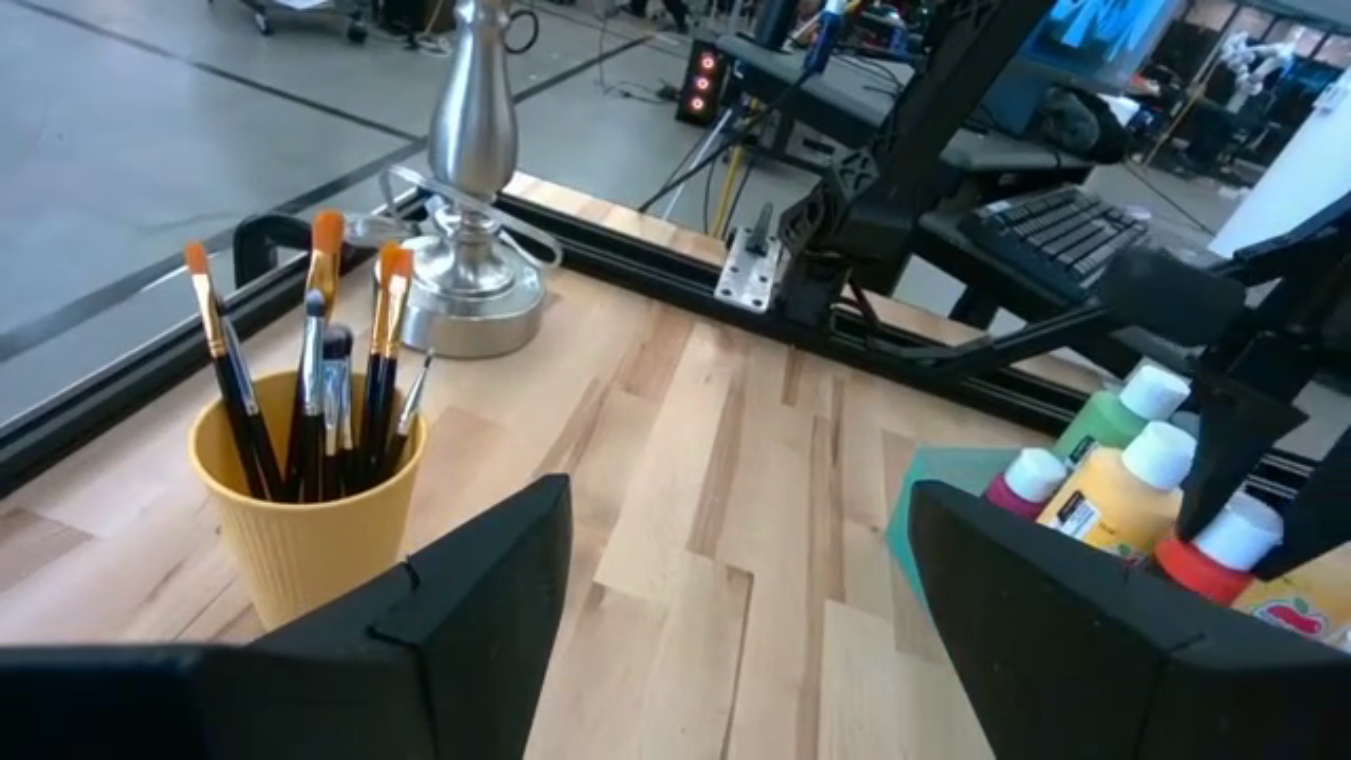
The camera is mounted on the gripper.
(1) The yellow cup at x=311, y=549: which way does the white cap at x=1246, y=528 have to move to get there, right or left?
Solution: left
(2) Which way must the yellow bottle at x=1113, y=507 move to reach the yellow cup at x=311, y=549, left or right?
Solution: left
